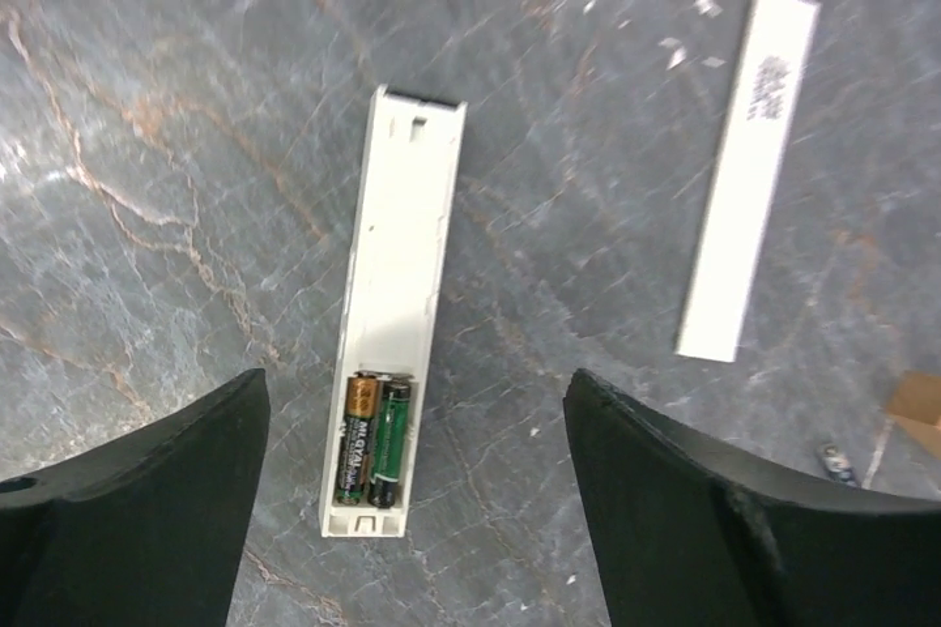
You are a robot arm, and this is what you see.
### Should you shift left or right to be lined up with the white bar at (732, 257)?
Right

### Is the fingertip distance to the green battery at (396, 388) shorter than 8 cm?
Yes

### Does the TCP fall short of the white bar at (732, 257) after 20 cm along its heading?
No

